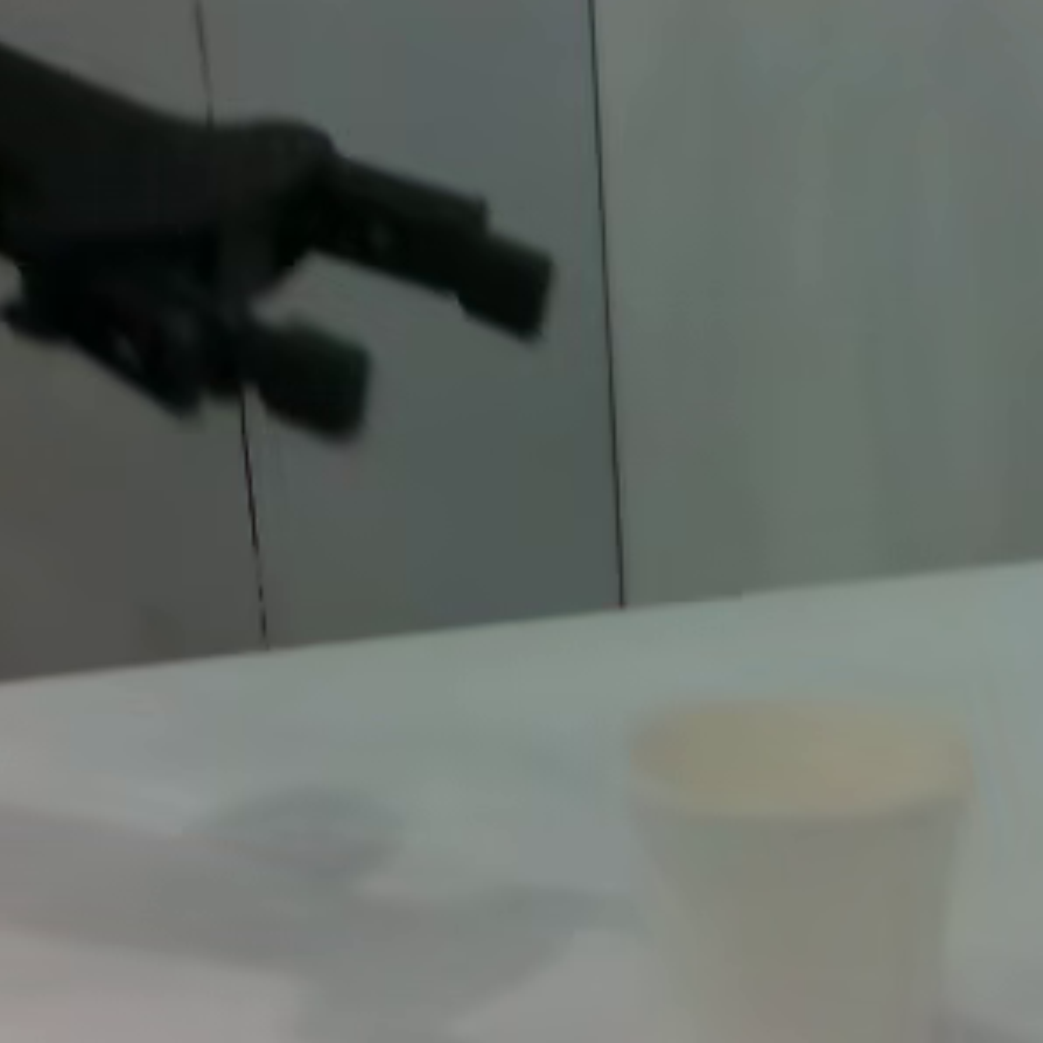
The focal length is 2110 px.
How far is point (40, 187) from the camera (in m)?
0.446
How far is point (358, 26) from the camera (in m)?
1.569
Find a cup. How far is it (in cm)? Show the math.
Position in the image: (799, 922)
Opposite edges: (656, 931), (943, 931)
Apparent size = 943 − 656 = 287 px
Actual size ≈ 5.8 cm
Depth = focal length × actual size / apparent size = 2110 × 5.8 / 287 = 42.6 cm
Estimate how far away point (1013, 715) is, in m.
0.698
